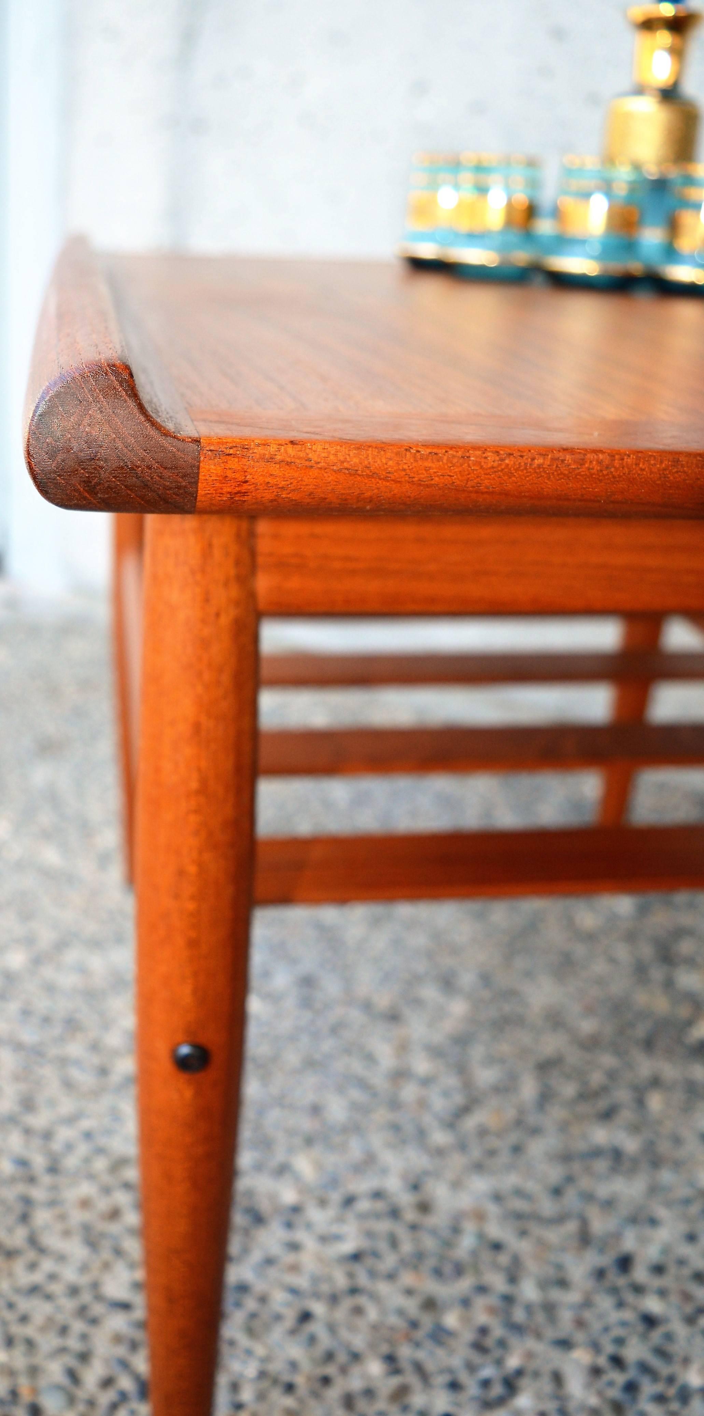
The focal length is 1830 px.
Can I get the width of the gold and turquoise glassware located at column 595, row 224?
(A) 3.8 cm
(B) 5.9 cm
A
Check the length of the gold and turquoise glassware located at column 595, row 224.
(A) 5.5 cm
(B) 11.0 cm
A
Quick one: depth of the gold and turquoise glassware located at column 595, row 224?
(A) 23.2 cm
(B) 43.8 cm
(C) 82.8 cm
C
